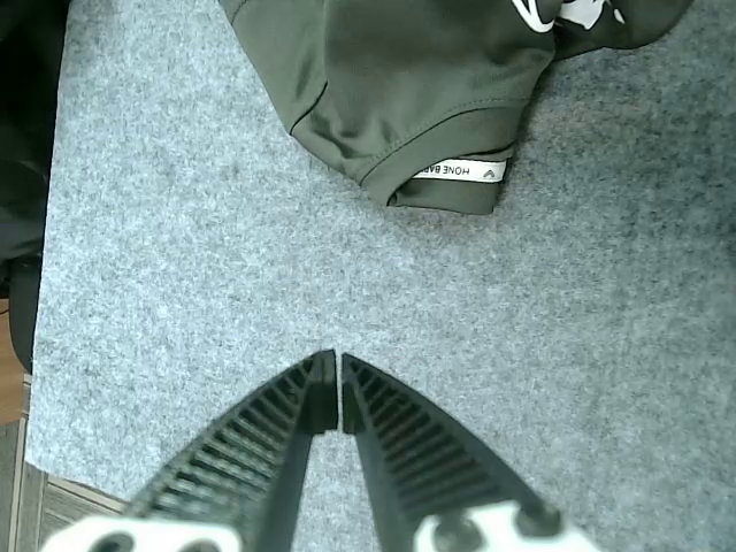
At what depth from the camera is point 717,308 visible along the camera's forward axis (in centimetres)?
24.1

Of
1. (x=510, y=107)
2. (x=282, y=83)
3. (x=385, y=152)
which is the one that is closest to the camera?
(x=510, y=107)

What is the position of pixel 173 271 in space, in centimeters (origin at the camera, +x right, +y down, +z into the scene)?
(-12.7, -0.4, 34.5)

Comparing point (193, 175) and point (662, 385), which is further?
point (193, 175)

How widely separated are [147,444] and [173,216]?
157 mm

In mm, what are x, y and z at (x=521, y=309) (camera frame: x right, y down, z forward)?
(81, 17, 270)

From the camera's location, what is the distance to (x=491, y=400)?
0.28 metres

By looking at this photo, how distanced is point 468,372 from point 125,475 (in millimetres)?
254

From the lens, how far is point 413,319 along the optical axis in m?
0.29

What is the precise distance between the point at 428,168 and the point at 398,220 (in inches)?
1.70

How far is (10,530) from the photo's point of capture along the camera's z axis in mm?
1367

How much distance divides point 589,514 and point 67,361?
0.35 metres

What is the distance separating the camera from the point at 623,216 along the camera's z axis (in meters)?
0.25

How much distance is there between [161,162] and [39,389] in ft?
0.65

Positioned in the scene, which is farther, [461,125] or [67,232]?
[67,232]

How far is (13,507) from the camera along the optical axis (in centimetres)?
135.8

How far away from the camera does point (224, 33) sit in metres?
0.32

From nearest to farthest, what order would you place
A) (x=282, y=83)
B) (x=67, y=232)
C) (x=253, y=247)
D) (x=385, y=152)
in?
(x=385, y=152) < (x=282, y=83) < (x=253, y=247) < (x=67, y=232)

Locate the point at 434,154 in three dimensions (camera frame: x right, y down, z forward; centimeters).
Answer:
(3.3, -6.0, 25.3)

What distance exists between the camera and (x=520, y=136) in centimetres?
26.6

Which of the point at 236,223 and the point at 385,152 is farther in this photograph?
the point at 236,223

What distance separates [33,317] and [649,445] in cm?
81.6

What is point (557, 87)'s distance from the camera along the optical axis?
259 mm
